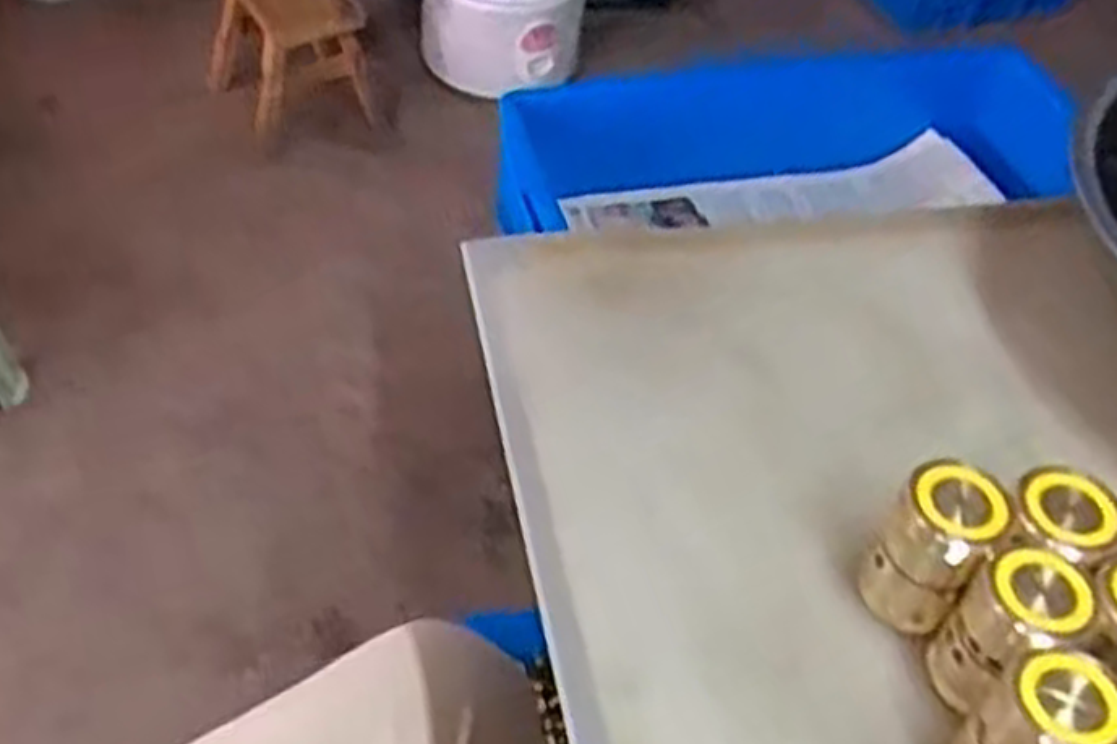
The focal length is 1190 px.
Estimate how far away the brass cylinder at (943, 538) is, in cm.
44.2
